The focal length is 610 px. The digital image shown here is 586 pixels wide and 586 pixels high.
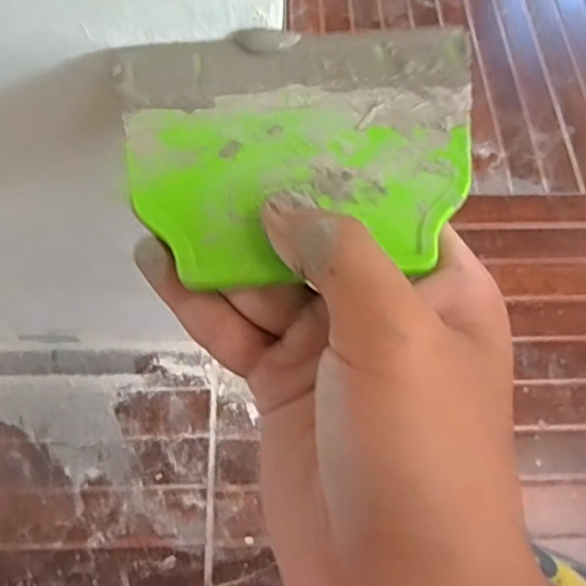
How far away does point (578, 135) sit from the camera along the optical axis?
27.68 inches

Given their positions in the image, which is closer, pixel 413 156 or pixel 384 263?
pixel 384 263

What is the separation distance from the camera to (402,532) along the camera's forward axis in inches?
5.22

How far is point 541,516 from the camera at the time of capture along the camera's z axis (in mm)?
528

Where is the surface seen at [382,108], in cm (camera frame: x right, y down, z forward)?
(3.0, -6.2, 19.7)

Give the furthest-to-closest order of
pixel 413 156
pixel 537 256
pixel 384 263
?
pixel 537 256
pixel 413 156
pixel 384 263

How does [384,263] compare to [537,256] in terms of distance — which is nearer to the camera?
[384,263]

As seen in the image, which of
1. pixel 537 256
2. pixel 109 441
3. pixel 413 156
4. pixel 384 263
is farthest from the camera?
pixel 537 256

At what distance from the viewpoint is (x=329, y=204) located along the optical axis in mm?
179

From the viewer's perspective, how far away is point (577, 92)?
2.393 ft

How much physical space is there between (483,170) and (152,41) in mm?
539

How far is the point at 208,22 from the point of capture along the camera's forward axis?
8.38 inches

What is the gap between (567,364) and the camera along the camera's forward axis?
0.572 m

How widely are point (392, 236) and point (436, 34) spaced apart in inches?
3.69

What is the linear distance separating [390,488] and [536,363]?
0.484 metres

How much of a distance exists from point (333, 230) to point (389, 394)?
42 millimetres

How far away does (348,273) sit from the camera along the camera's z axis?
0.473 feet

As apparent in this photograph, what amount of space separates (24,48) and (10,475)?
1.333 feet

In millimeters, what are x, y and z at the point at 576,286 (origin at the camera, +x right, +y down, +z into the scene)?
(275, -10, 597)

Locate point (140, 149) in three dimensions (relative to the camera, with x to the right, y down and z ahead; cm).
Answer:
(-4.9, -4.7, 19.1)

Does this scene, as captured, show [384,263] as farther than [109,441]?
No

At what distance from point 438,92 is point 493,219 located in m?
0.449

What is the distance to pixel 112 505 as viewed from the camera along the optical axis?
0.516 meters
